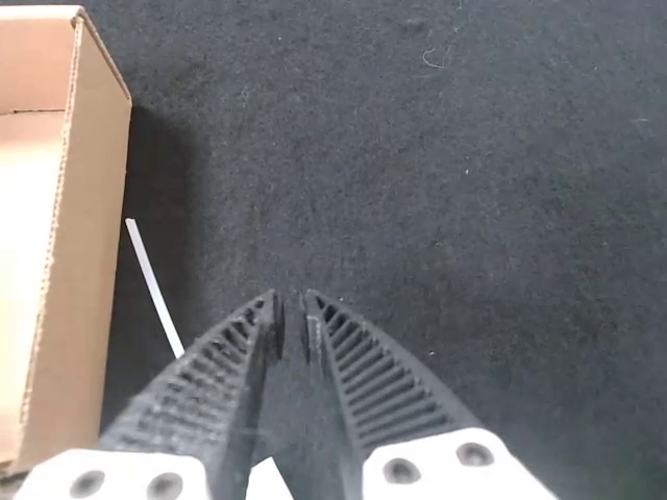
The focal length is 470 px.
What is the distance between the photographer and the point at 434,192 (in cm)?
20.1

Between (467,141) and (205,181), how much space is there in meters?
0.116

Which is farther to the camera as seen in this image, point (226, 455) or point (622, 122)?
point (622, 122)

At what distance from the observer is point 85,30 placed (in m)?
0.162

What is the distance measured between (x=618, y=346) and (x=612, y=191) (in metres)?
0.067

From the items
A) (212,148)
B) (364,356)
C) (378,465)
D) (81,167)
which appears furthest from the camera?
(212,148)

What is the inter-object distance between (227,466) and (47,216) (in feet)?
0.508

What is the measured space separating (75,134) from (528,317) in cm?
17.3

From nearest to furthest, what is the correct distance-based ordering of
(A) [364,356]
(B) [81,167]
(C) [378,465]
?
(C) [378,465], (A) [364,356], (B) [81,167]

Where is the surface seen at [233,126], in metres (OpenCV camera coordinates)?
(-0.042, -0.053, 0.212)

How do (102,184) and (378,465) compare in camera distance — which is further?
(102,184)

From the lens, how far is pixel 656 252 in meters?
0.193

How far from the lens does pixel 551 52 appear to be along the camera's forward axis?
230 millimetres

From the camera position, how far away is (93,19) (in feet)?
0.766

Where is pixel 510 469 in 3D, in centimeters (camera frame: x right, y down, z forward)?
(3.0, 3.6, 7.7)

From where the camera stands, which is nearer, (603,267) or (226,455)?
(226,455)

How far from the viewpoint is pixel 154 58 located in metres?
0.226

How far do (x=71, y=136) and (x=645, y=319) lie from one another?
0.216 metres

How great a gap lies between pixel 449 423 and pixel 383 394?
1.4cm

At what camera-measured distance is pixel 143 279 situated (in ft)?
0.608

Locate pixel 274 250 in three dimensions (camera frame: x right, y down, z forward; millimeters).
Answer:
(-21, 2, 191)

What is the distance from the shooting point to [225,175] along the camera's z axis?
0.203 metres

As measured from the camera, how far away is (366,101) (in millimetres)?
218
